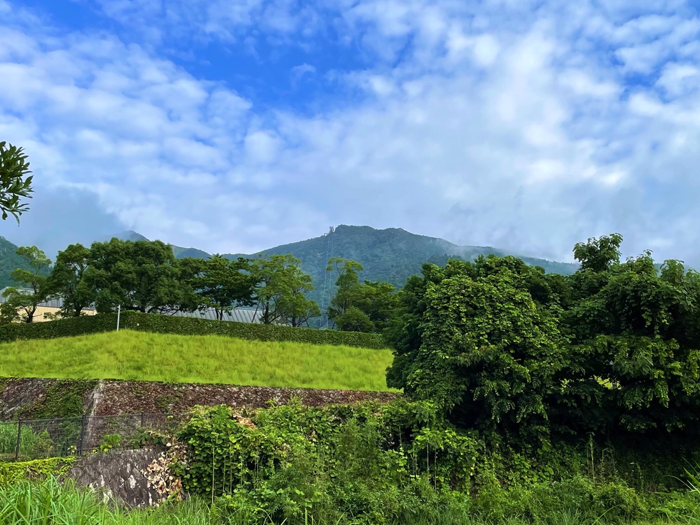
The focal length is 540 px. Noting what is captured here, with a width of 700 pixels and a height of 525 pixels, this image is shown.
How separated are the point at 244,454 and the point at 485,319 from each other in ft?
19.7

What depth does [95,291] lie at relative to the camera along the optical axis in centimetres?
3802

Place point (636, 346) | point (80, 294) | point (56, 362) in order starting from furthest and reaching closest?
point (80, 294), point (56, 362), point (636, 346)

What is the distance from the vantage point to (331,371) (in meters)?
27.0

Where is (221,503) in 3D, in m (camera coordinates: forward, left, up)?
(7.61, 1.80, -3.40)

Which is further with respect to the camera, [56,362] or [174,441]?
[56,362]

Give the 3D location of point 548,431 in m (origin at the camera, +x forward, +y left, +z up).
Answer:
(11.43, -4.30, -3.66)

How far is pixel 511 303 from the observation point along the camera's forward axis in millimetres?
12257

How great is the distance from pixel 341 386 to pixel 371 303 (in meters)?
24.1

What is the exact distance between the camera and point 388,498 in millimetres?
8512

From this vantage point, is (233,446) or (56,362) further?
(56,362)

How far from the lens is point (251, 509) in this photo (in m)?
7.32

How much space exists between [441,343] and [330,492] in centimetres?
479

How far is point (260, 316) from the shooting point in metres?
62.2

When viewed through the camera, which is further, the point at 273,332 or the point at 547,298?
the point at 273,332

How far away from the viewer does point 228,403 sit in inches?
814

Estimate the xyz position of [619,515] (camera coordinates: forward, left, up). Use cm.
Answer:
(873, -448, -422)

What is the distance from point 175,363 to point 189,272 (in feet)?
70.7

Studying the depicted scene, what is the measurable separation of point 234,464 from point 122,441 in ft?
6.52

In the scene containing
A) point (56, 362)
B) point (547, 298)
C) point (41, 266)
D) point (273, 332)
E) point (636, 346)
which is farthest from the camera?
point (41, 266)

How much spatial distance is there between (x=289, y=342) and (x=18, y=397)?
13.3 m

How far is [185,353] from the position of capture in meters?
25.7

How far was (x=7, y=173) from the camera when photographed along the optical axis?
6.81 m
